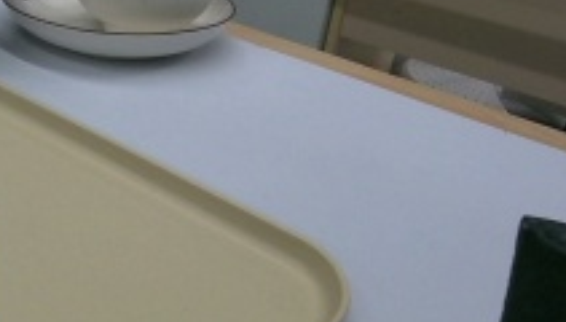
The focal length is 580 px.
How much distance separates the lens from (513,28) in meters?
1.346

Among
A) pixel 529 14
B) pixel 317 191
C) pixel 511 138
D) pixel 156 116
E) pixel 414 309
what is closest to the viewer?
pixel 414 309

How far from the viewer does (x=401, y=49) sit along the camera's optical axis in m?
1.482

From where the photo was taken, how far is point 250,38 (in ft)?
1.778

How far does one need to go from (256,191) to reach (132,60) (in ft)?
0.593

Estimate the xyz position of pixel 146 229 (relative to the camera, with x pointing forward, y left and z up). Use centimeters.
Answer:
(25.0, 6.0, -3.0)

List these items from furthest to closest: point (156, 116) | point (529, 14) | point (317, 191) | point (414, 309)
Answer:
1. point (529, 14)
2. point (156, 116)
3. point (317, 191)
4. point (414, 309)

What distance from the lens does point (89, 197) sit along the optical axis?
10.35 inches

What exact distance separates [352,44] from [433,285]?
1.344m

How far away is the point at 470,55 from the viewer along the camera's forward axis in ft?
4.640

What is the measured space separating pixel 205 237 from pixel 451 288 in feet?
0.357

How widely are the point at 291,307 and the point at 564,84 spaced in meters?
1.279

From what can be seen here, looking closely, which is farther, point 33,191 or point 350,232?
point 350,232

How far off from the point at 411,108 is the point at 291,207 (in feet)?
0.569

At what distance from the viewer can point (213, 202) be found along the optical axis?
0.263 m

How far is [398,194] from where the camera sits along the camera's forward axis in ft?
1.064

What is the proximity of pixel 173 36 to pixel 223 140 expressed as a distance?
3.92 inches

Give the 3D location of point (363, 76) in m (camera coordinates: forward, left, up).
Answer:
(0.527, -0.067, 0.072)

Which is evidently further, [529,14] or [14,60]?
[529,14]

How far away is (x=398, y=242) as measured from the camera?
284 millimetres

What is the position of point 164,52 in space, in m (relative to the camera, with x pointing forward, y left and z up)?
(0.404, 0.083, 0.076)

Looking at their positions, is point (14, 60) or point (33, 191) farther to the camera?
point (14, 60)

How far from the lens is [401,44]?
1477mm
